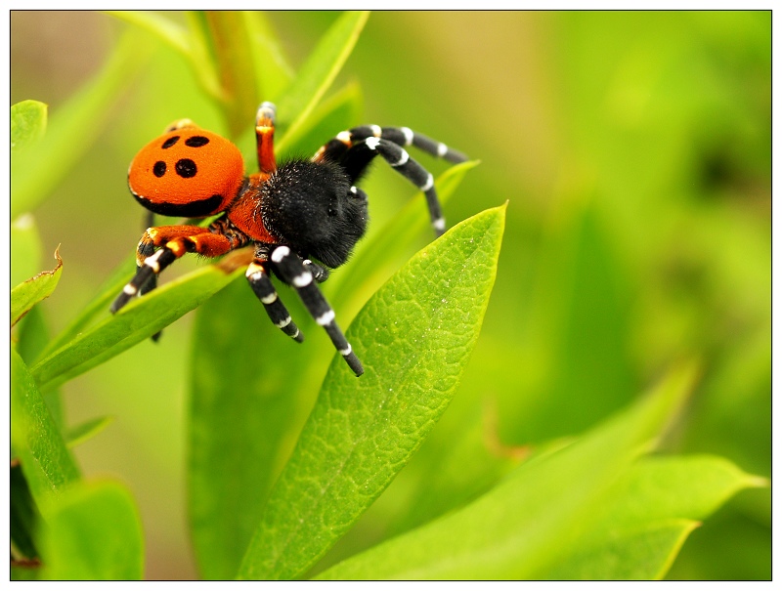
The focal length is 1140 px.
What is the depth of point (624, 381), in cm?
6.4
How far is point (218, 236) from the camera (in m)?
0.052
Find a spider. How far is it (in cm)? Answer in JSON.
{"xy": [269, 208], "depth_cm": 5.2}
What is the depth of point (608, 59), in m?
0.075
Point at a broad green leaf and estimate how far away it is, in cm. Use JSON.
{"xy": [528, 506], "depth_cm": 4.1}
